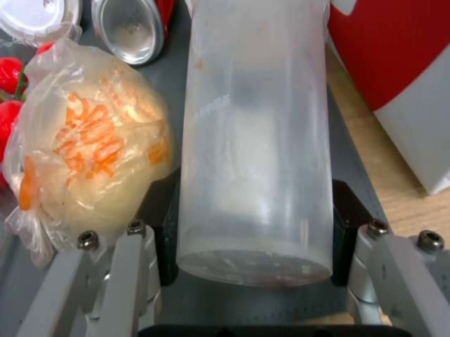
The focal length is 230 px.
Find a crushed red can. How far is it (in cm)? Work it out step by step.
Pixel: (133, 29)
Opposite edges: (95, 32), (168, 32)
Size in pixels = 168 - 95 = 73 px
Real size ~ 6.2 cm
Depth = focal length * real size / size in pixels = 230 * 6.2 / 73 = 19.5 cm
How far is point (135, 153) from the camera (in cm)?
12.3
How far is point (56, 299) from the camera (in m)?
0.06
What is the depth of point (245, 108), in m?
0.09
